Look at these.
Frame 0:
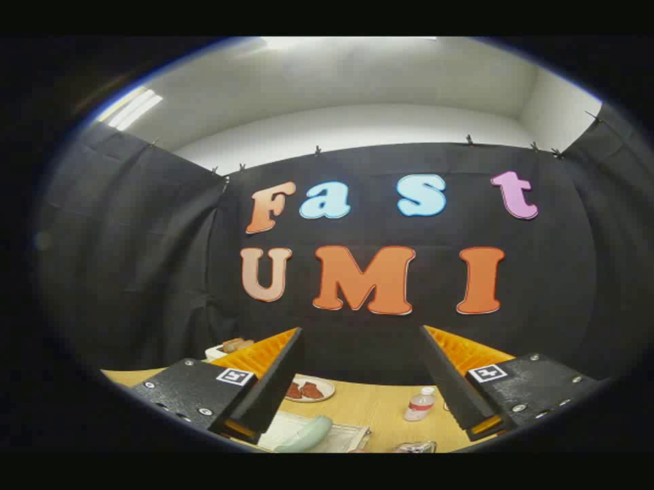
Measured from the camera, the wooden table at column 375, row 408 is 19.0 inches away.
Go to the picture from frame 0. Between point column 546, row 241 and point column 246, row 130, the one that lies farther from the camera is point column 246, row 130.
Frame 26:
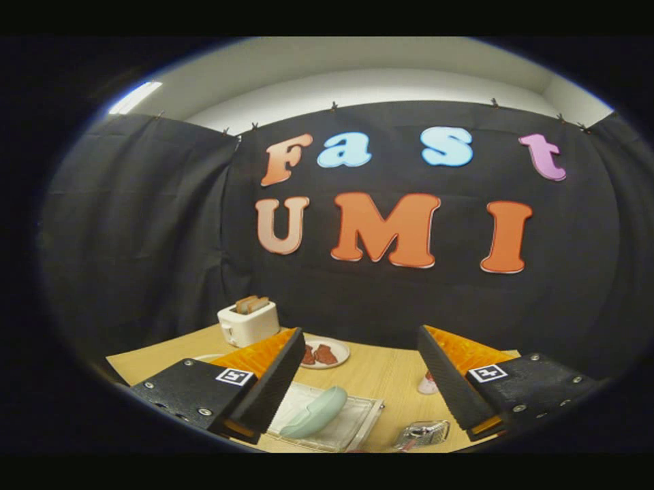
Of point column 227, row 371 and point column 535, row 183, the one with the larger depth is point column 535, row 183.
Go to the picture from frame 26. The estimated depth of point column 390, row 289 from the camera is 29.2 inches.
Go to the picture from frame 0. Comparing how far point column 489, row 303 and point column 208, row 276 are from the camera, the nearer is point column 489, row 303.
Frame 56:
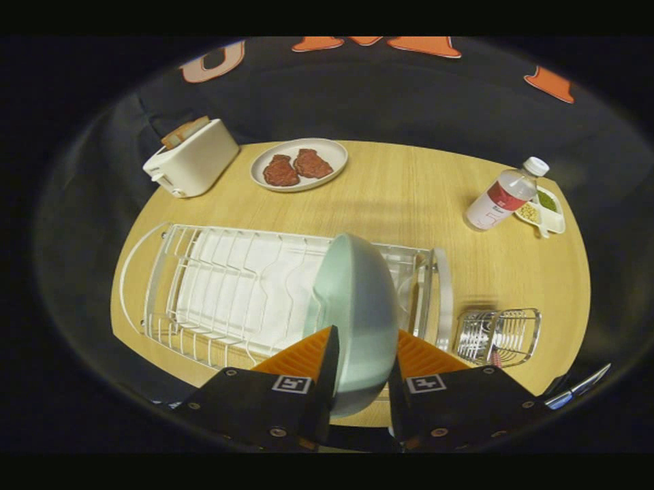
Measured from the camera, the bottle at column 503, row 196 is 8.5 inches away.
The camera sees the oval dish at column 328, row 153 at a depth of 16.3 inches.
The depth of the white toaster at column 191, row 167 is 14.9 inches.
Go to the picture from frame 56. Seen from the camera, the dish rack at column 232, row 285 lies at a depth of 13.4 inches.
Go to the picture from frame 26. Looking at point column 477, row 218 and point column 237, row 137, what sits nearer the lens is point column 477, row 218.
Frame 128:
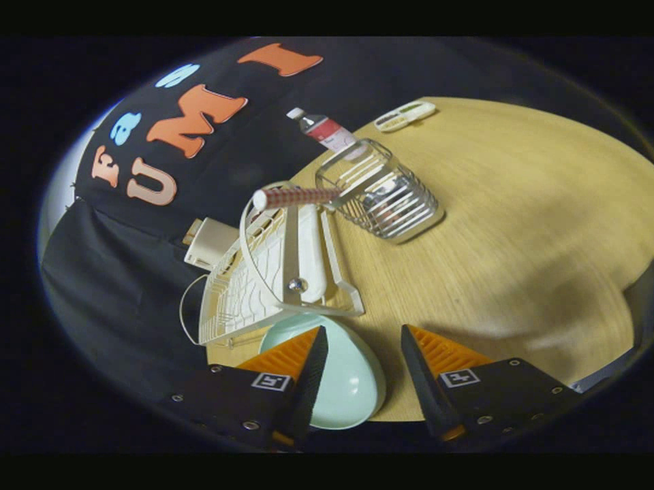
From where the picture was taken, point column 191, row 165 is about 28.4 inches away.
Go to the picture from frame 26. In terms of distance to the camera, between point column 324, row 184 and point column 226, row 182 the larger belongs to point column 226, row 182.
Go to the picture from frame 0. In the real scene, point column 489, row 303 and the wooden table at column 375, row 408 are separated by 21.6 inches, point to point.
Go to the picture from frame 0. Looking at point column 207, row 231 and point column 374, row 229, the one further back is point column 207, row 231.
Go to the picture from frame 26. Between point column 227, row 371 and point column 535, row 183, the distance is 35.4 inches.
